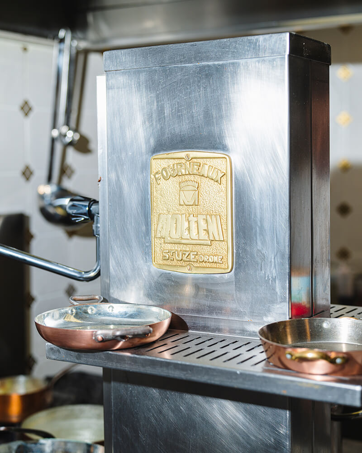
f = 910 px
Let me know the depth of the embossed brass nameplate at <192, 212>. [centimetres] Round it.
119 centimeters
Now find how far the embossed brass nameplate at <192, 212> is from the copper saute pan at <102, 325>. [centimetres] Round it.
19 centimeters
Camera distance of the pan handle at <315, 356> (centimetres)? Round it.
99 centimeters
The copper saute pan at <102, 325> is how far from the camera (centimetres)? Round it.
118 centimeters
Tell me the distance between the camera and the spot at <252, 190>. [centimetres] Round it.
115 centimeters
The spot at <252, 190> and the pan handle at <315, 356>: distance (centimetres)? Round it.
25 centimeters
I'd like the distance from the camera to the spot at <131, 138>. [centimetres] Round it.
124 centimeters
